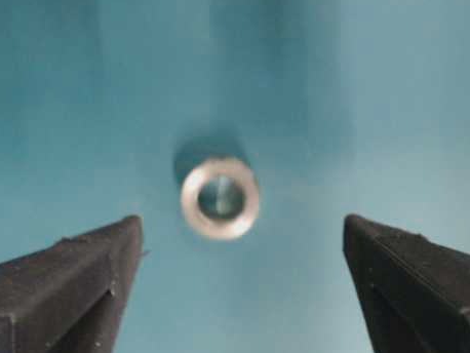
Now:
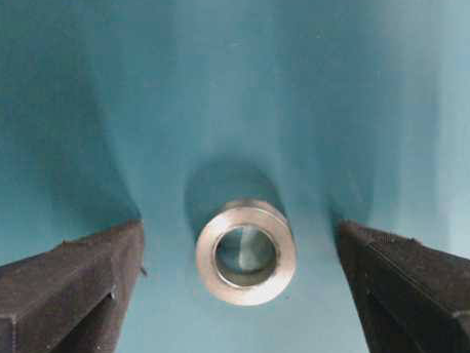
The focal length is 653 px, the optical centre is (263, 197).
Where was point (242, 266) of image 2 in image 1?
[219, 209]
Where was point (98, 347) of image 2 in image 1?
on the gripper
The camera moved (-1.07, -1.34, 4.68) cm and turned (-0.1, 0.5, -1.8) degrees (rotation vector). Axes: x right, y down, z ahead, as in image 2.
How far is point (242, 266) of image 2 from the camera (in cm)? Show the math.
Same point in image 1: (219, 209)
Lens distortion: small
Corrected for the turn = (219, 209) rotated by (0.1, -0.5, 1.8) degrees = (213, 206)
Disparity in y = 206 − 266 = -60 px
Pixels from centre = 206 − 197 = 9 px
Depth = (focal length × move down − pixels from centre × move ahead) / disparity = (653 × (-1.34) − 9 × 4.68) / (-60) = (-875.02 − 42.12) / (-60) = -917.14 / (-60) = 15.3 cm
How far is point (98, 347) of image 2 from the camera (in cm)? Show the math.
Same point in image 1: it moves with the camera, so can't triangulate
Depth ≈ 13.1 cm
